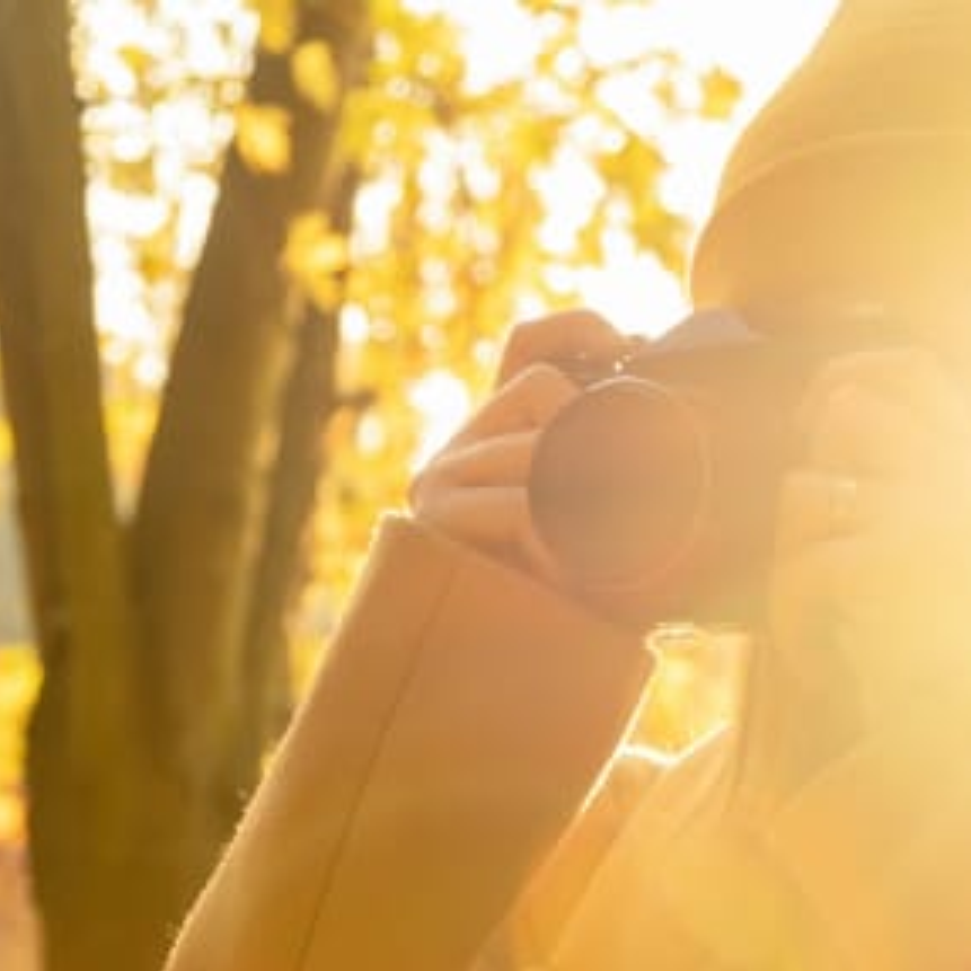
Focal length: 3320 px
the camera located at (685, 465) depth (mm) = 1030
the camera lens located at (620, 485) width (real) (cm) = 6.7
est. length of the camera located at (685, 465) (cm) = 12.2
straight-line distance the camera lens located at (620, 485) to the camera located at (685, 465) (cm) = 2.6
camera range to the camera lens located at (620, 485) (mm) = 1045
